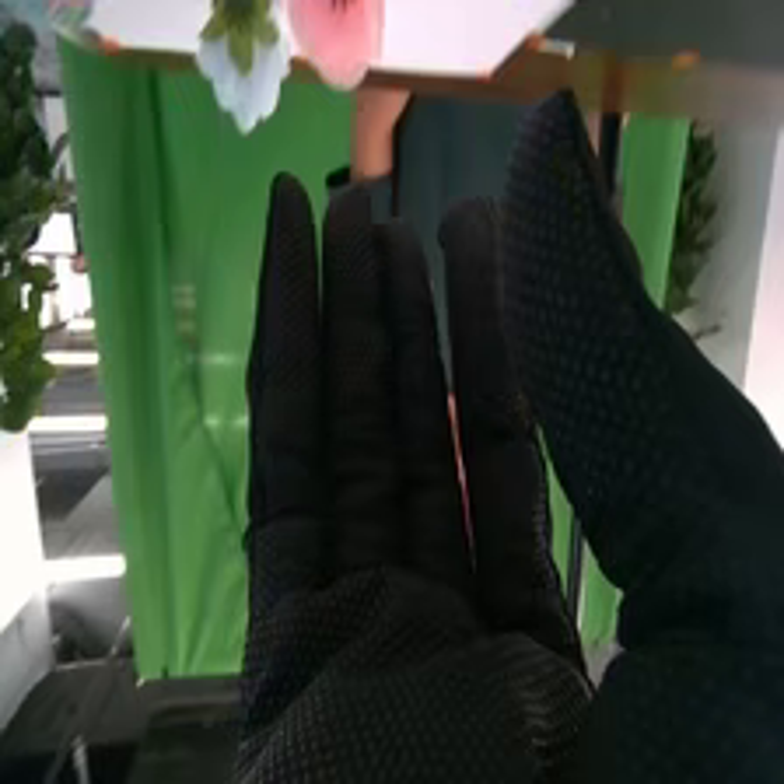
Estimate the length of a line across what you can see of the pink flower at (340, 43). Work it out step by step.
Physical span ~ 3.8 cm
Opposite edges: (299, 43), (379, 43)
Span in the image = 379 - 299 = 80 px
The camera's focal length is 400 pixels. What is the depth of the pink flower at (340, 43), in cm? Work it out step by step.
Distance from the camera = focal length * physical span / span in the image = 400 * 3.8 / 80 = 19.0 cm
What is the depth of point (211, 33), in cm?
20.6
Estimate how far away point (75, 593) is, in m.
2.874
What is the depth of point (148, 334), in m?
1.210
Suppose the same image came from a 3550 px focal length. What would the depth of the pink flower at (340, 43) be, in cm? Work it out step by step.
Distance from the camera = focal length * physical span / span in the image = 3550 * 3.8 / 80 = 168.6 cm
